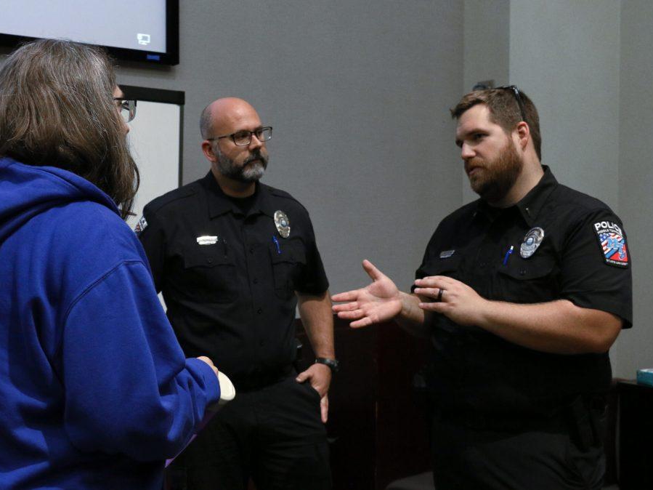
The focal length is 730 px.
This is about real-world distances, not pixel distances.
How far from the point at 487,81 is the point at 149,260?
6.99ft

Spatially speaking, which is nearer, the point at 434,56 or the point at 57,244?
the point at 57,244

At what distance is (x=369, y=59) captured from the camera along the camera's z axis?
3488 mm

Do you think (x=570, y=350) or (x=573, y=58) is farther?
(x=573, y=58)

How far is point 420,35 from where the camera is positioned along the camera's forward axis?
3.65 metres

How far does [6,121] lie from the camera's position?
105 centimetres

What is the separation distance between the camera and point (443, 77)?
147 inches

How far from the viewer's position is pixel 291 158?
10.6 ft

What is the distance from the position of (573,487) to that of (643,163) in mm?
2450

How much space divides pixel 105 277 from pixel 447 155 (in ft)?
9.80

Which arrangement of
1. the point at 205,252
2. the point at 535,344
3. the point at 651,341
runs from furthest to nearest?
the point at 651,341 > the point at 205,252 > the point at 535,344

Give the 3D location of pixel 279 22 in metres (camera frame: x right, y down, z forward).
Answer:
(-0.21, -0.98, 3.21)

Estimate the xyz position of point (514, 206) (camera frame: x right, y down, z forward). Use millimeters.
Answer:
(501, -102, 1958)

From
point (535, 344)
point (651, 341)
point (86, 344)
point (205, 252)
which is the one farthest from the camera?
point (651, 341)

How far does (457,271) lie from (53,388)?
1302 millimetres

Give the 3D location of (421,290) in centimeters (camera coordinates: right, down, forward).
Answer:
(23, 11, 179)

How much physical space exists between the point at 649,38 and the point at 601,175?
0.72 m

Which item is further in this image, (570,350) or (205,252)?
(205,252)

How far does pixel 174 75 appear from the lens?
9.55 ft

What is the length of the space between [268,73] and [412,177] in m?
0.92

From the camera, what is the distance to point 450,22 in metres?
3.76

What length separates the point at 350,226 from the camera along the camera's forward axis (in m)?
3.41

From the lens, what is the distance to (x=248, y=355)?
221 cm
